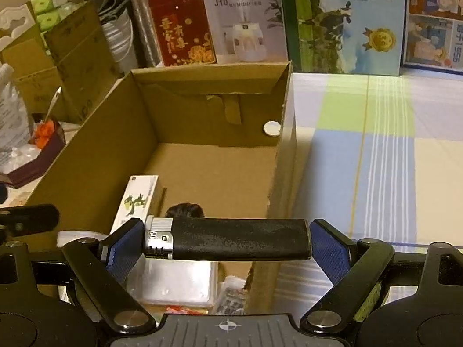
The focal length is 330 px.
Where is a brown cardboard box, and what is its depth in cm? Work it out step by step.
Location: (187, 125)
Opposite edges: (153, 69), (165, 209)
Size in pixels = √((165 - 153)² + (209 - 69)²) = 141 px
Real size ≈ 17.7 cm
Depth = focal length · real size / size in pixels = 330 · 17.7 / 141 = 41.4 cm
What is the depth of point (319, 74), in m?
0.561
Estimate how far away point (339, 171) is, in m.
0.392
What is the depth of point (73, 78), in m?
1.108
